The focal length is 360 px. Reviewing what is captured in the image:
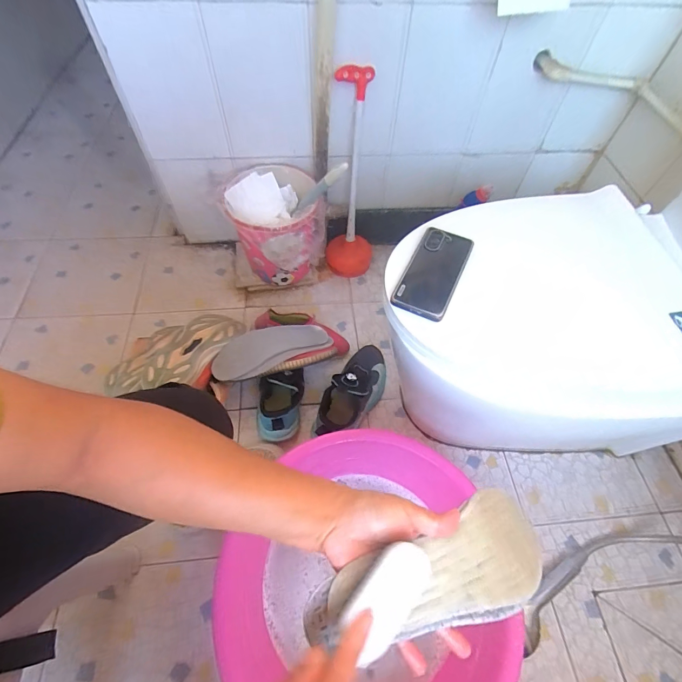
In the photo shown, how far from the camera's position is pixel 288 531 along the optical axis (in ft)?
0.991

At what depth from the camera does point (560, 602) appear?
687 millimetres

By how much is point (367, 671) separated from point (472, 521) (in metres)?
0.462

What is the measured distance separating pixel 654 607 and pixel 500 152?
41.84 inches

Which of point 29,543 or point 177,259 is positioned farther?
point 177,259

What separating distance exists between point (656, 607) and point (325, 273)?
104.1cm

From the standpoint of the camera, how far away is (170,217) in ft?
3.581

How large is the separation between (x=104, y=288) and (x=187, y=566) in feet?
2.639

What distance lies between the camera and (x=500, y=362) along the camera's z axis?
1.897 feet

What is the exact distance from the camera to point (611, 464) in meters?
0.837

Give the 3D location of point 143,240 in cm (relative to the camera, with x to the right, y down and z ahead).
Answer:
(-62.6, -31.9, 114.7)

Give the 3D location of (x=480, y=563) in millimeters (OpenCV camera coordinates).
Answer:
(120, 191, 311)

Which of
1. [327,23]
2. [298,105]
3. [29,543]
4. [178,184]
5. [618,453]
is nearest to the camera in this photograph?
[29,543]

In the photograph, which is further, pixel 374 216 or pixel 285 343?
pixel 374 216

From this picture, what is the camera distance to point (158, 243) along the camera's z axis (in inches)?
45.01

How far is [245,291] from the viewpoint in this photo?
1.045m

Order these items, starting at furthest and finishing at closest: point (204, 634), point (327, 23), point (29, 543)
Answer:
point (327, 23)
point (204, 634)
point (29, 543)

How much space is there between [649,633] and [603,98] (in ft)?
3.689

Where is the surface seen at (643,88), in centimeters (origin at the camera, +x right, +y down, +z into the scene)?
(67.3, -56.1, 80.6)

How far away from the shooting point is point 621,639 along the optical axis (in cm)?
66.1

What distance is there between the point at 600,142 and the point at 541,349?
0.746 meters

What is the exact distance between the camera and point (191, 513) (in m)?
0.286

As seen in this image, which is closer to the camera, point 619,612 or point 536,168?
point 619,612
